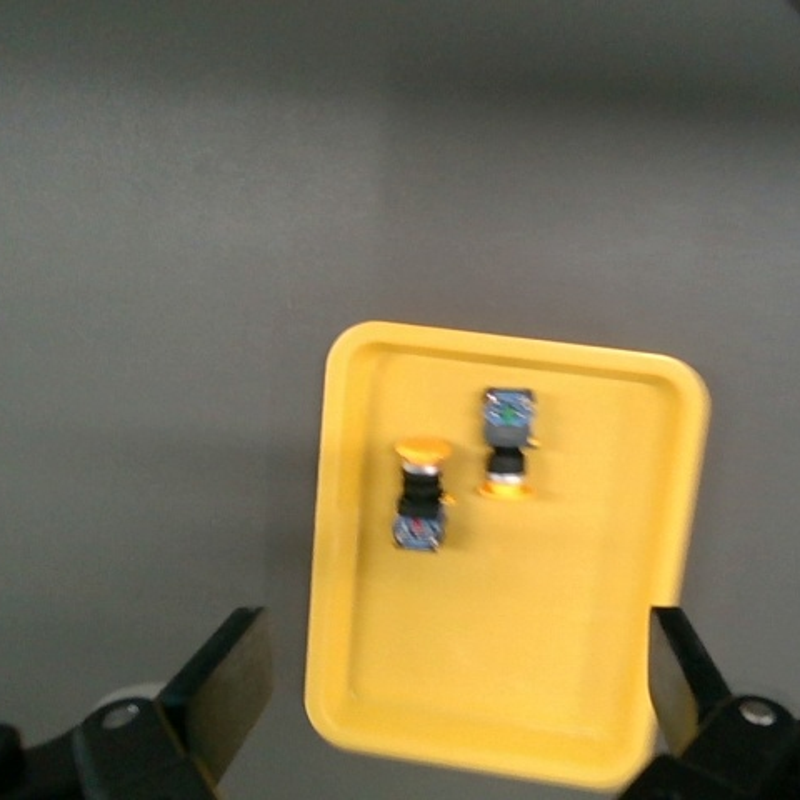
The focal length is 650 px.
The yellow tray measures 27 cm across.
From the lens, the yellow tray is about 51 cm away.
